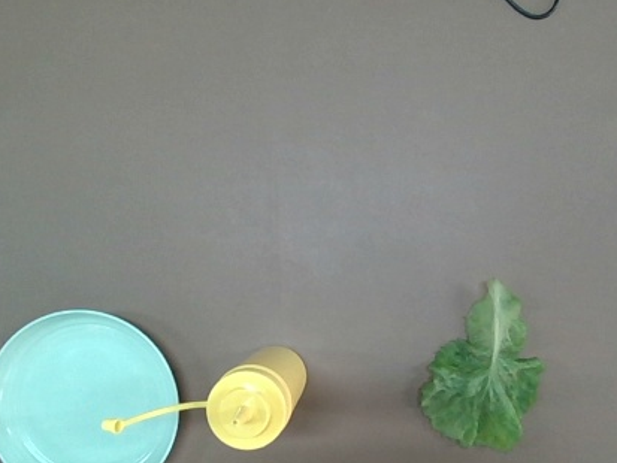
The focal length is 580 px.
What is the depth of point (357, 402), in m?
0.602
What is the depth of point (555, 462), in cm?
60.3
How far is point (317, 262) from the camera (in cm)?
59.6
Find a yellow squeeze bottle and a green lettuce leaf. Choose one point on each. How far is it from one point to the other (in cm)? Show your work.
Yellow squeeze bottle: at (253, 398), depth ≈ 43.1 cm
Green lettuce leaf: at (480, 393), depth ≈ 58.1 cm
Offset in the image plane ≈ 20.4 cm
Depth offset = 58.1 - 43.1 = 15.0 cm
Straight-line distance = sqrt(offset in the image plane^2 + depth offset^2) = sqrt(20.4^2 + 15.0^2) = 25.3 cm
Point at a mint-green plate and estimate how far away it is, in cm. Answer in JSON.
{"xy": [78, 368], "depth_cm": 59.4}
